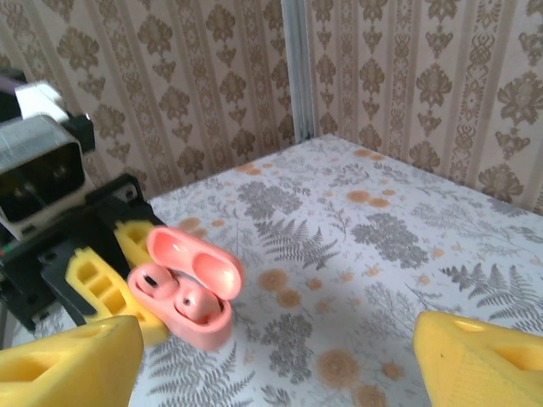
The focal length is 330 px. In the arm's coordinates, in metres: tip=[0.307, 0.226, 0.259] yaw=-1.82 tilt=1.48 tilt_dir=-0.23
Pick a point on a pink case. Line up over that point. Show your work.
Pink case: at (174, 249)
Where the gripper would land: below the picture
Gap right in the picture: about -0.057 m
Gap up in the picture: about 0.076 m
Picture right, in the arm's axes = (cos(yaw), sin(yaw)) = (cos(-1.82), sin(-1.82)) = (-0.247, -0.969)
Picture up, in the arm's axes = (-sin(yaw), cos(yaw)) = (0.969, -0.247)
Move = gap right * picture right + gap up * picture up = -0.057 * (-0.247, -0.969) + 0.076 * (0.969, -0.247) = (0.088, 0.036) m
Target = tip + move = (0.307, 0.226) + (0.088, 0.036) = (0.395, 0.262) m
Length of the move = sqrt(0.088^2 + 0.036^2) = 0.095 m
Lined up to begin with (within 0.02 m)? 0.095 >= 0.02, so no
